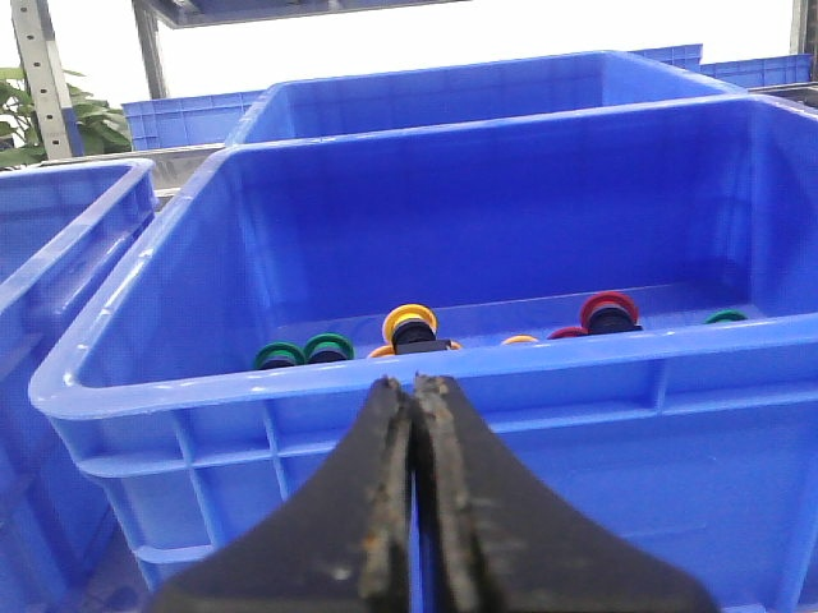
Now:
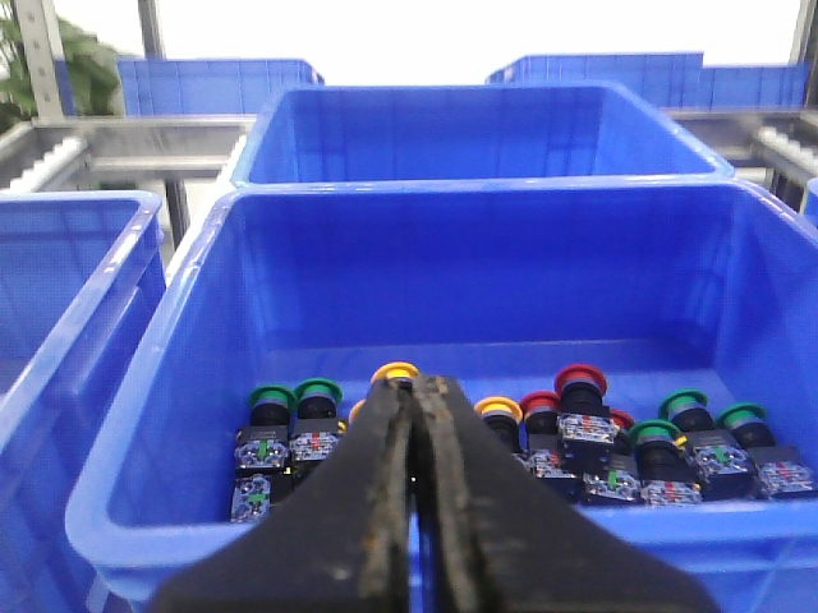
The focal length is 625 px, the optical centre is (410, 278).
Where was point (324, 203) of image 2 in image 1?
[320, 153]
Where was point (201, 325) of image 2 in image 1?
[194, 257]
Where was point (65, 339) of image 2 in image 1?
[46, 260]
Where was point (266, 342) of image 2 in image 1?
[273, 315]
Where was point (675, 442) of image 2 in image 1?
hidden
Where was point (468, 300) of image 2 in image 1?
[480, 252]
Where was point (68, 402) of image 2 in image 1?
[49, 325]
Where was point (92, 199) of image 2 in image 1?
[85, 169]
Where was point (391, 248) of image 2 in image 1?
[395, 199]
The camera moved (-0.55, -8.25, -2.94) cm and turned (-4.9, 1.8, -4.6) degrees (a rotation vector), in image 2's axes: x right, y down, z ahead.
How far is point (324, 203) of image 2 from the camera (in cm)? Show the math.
Match in image 1: (320, 153)
Lens distortion: small
Corrected for the turn = (320, 153) rotated by (4.9, -1.8, 4.6) degrees = (310, 88)
Shift in y = 88 - 203 = -115 px
Pixels from centre = 88 - 278 = -190 px
Depth = (focal length · move down - pixels from centre · move ahead) / shift = (625 · (-8.25) - (-190) · (-2.94)) / (-115) = (-5156.25 - 558.6) / (-115) = -5714.85 / (-115) = 49.7 cm
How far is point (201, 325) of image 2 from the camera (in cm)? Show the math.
Match in image 1: (194, 257)
Lens distortion: small
Corrected for the turn = (194, 257) rotated by (4.9, -1.8, 4.6) degrees = (175, 184)
Shift in y = 184 - 325 = -141 px
Pixels from centre = 184 - 278 = -94 px
Depth = (focal length · move down - pixels from centre · move ahead) / shift = (625 · (-8.25) - (-94) · (-2.94)) / (-141) = (-5156.25 - 276.36) / (-141) = -5432.61 / (-141) = 38.5 cm
